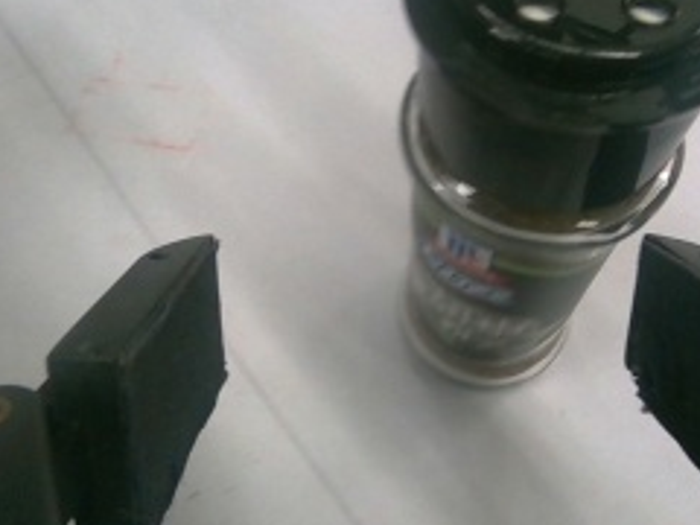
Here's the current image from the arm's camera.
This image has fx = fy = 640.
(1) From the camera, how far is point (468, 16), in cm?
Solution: Roughly 6.9 centimeters from the viewpoint.
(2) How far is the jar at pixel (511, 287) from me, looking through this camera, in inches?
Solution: The camera is 4.1 inches from the jar at pixel (511, 287).
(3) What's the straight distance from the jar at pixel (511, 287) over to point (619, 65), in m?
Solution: 0.046 meters
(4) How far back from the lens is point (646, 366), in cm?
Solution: I'd estimate 9.6 centimeters.
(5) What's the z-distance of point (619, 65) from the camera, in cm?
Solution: 6.5 centimeters.
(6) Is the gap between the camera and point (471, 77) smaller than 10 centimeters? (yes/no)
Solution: yes
